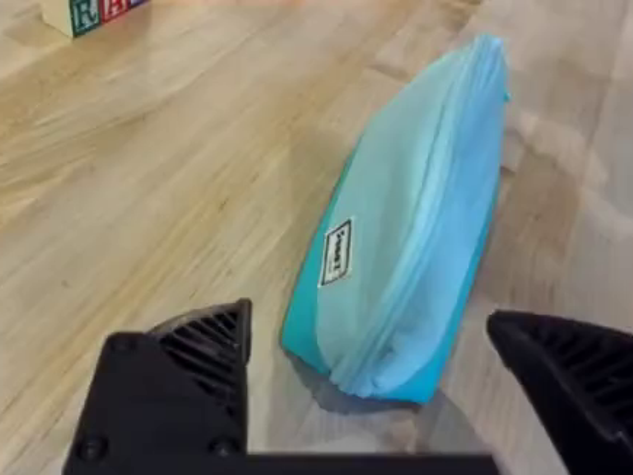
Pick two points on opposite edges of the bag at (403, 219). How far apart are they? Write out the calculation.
Actual span ≈ 19.0 cm
Endpoints: (343, 411), (458, 49)
Span in pixels = √((458 − 343)² + (411 − 49)²) = 380 px
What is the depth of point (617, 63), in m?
0.490
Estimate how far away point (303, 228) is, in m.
0.309
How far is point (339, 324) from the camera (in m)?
0.217
